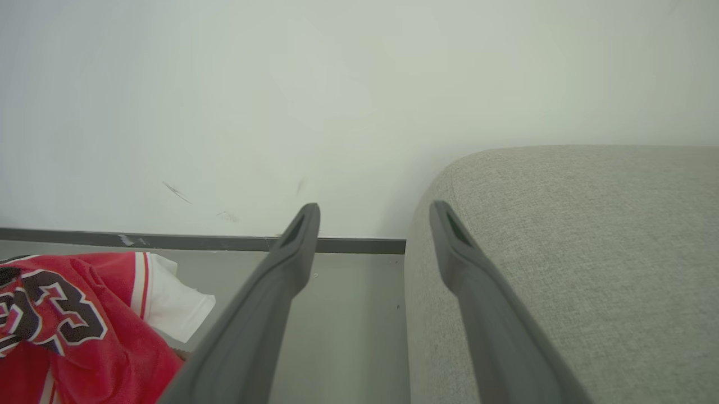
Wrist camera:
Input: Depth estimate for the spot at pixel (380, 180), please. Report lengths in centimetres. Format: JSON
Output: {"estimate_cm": 48.7}
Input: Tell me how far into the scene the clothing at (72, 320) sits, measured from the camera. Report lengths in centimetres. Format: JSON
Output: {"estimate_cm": 20.4}
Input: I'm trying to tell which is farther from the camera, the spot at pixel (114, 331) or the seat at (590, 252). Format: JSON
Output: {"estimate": "spot at pixel (114, 331)"}
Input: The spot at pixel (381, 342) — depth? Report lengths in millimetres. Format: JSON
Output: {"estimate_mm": 479}
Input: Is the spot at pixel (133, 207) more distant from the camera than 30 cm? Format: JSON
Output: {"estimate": true}
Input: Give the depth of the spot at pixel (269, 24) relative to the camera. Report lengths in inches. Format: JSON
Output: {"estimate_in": 13.5}
